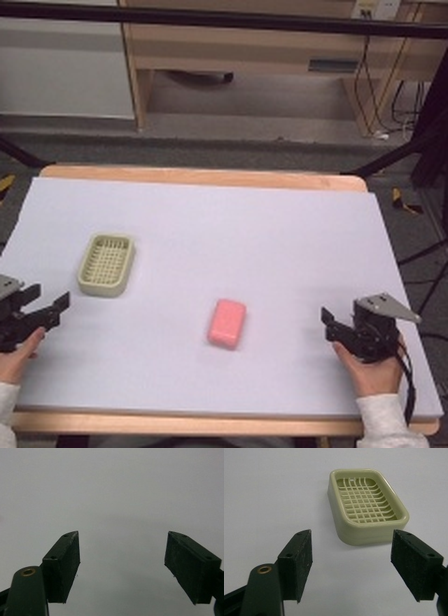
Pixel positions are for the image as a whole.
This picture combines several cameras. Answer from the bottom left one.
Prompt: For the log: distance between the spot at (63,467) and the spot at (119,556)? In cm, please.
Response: 18.5

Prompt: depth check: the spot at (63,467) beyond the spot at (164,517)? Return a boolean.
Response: True

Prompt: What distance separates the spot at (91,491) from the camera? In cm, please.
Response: 20.7

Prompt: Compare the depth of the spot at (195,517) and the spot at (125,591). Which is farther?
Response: spot at (195,517)

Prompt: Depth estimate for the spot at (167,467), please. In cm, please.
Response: 24.3

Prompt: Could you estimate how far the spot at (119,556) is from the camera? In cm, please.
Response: 14.6

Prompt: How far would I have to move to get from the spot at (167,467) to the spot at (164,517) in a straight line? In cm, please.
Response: 11.3

